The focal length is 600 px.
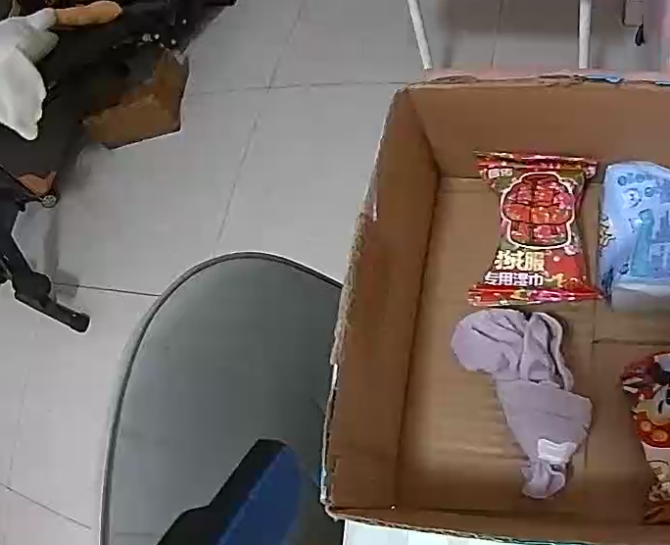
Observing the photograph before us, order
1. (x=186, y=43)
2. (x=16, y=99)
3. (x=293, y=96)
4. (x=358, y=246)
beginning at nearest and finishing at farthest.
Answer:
(x=358, y=246) < (x=16, y=99) < (x=293, y=96) < (x=186, y=43)

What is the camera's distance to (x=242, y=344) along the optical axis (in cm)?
39.8

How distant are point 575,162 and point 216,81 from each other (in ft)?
4.990

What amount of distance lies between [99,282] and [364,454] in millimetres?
1440

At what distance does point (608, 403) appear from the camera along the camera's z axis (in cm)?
35.1

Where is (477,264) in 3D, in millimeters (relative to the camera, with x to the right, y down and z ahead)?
(101, -6, 418)

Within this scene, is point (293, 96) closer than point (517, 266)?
No

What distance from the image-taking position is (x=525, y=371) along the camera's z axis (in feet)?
1.095

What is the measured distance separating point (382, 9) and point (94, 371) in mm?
1257

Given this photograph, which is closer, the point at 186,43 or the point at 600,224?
the point at 600,224

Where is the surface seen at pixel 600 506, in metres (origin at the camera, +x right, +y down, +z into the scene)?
(0.158, 0.148, 0.327)

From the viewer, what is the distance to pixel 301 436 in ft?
1.401

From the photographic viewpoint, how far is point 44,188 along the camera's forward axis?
171.4 cm

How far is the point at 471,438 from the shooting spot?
1.227 feet

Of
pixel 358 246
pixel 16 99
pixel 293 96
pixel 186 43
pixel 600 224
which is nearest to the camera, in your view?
pixel 358 246

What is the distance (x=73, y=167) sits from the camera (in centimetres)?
183.4

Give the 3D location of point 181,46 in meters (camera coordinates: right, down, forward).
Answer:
(-0.545, -0.723, 1.858)

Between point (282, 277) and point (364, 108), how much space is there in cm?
112.8

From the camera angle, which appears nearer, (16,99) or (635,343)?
(635,343)

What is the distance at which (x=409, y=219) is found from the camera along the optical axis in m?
0.403

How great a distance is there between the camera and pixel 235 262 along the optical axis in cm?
40.9

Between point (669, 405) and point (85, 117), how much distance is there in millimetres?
1804

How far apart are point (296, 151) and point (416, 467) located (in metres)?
1.214
